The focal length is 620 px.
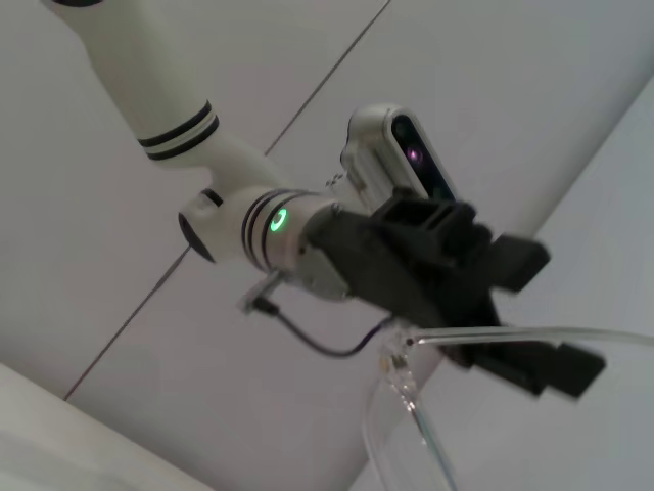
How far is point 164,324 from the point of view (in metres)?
0.69

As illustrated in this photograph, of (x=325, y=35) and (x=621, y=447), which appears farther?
(x=325, y=35)

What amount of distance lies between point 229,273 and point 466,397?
30.9cm

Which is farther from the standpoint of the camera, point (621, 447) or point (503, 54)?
point (503, 54)

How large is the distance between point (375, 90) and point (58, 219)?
1.242 feet

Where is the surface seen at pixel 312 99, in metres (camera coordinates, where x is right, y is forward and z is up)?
(-0.025, 0.708, 0.169)

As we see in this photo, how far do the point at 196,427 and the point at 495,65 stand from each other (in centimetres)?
56.9

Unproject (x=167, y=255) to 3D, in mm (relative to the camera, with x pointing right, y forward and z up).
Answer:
(-184, 685, -9)

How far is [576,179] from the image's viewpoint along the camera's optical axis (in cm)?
83.4

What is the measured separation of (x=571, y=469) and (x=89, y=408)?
497mm

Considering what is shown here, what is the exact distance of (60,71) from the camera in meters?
0.62

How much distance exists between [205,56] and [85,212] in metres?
0.21

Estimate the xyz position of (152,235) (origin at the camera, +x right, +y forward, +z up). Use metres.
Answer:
(-0.198, 0.677, 0.013)

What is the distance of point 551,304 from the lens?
711mm

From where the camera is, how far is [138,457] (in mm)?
655

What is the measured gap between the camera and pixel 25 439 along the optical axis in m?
0.53

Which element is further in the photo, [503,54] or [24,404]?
[503,54]

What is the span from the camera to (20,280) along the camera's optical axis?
642 mm

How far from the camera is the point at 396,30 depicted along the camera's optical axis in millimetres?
728

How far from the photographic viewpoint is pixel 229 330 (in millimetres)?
720

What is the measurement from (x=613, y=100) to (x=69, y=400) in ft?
2.56
